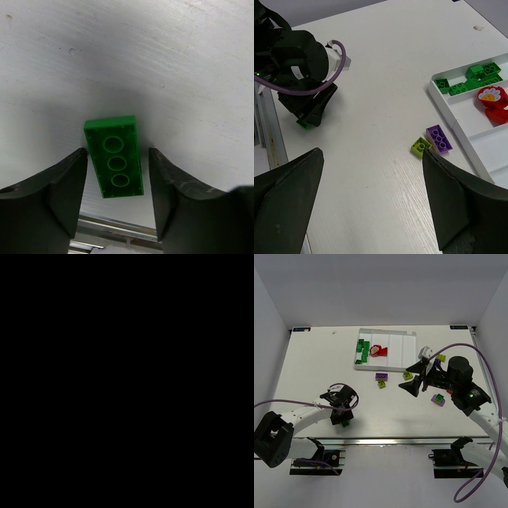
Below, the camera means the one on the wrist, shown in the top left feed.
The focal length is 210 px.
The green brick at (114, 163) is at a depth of 5.6 inches.
